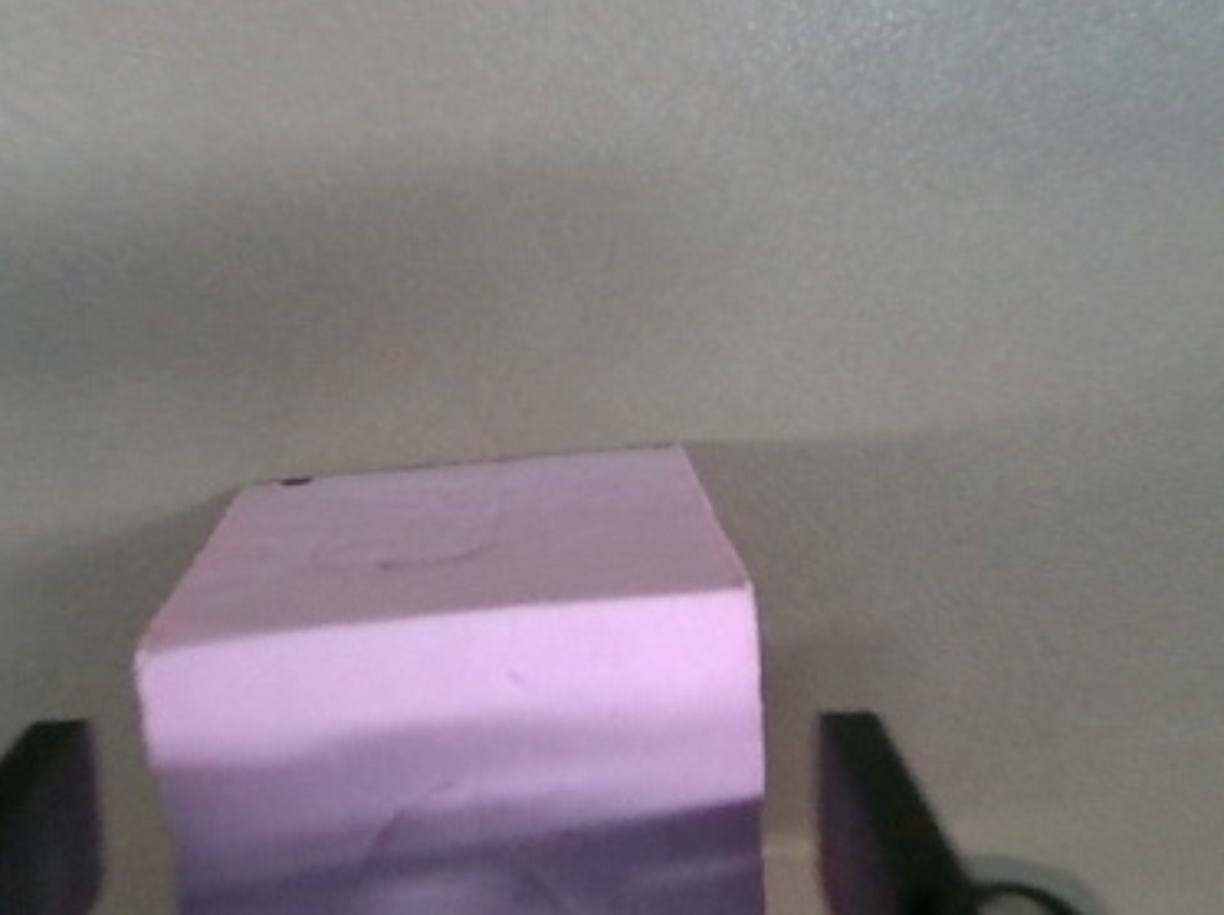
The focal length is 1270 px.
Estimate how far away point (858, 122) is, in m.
0.177
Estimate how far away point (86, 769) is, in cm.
14.6
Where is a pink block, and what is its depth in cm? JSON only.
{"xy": [451, 703], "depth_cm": 12.4}
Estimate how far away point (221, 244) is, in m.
0.178
